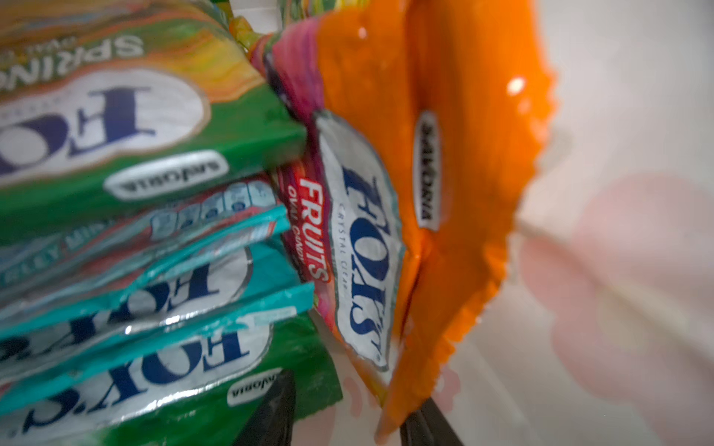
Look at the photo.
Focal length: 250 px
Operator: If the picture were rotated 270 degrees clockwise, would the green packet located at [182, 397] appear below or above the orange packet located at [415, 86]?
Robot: Below.
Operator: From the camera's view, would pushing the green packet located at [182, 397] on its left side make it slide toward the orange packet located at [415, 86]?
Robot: Yes.
